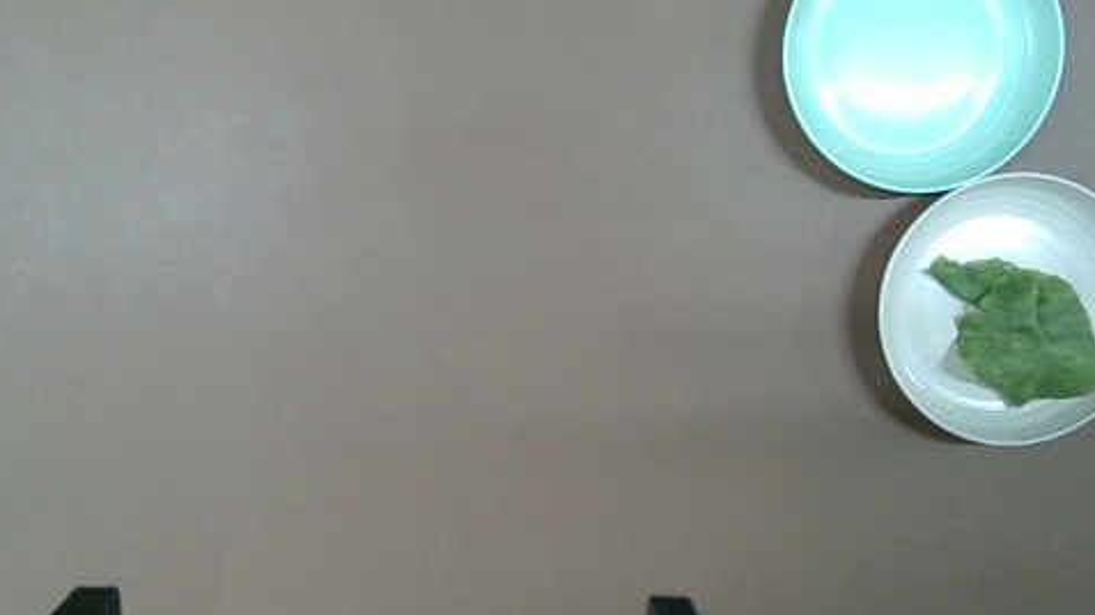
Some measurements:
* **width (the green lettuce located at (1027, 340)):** 9.1 cm.
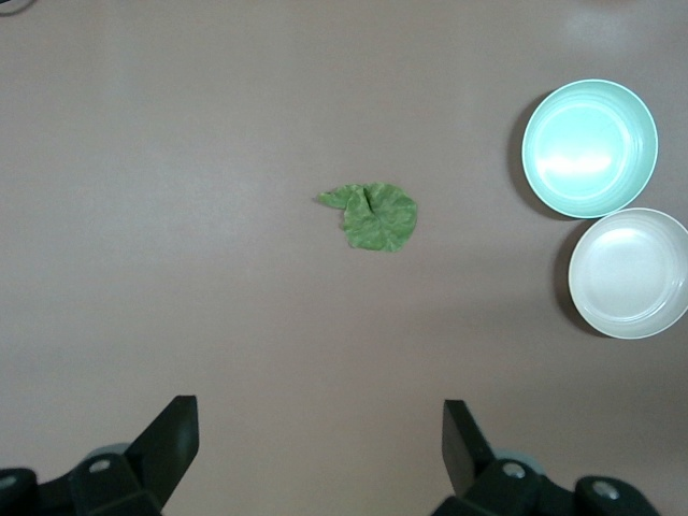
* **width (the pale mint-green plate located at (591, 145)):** 19.5 cm.
